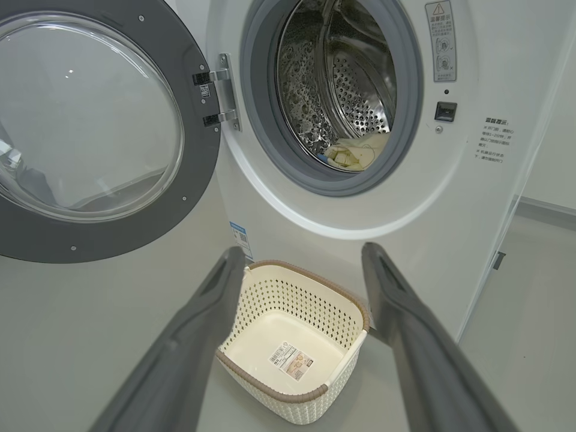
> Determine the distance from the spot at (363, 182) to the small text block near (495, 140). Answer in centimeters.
The straight-line distance between the spot at (363, 182) and the small text block near (495, 140) is 20.0 centimeters.
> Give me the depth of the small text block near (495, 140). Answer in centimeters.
The distance between the lens and the small text block near (495, 140) is 30.7 centimeters.
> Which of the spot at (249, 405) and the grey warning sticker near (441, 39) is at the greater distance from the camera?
Between the spot at (249, 405) and the grey warning sticker near (441, 39), the more distant from the lens is the spot at (249, 405).
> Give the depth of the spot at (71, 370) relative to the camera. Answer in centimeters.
Seen from the camera, the spot at (71, 370) lies at a depth of 64.7 centimeters.
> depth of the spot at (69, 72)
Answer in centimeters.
The distance from the camera to the spot at (69, 72) is 40.7 centimeters.
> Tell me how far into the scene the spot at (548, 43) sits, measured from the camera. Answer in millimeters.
Measured from the camera, the spot at (548, 43) is 243 millimeters away.
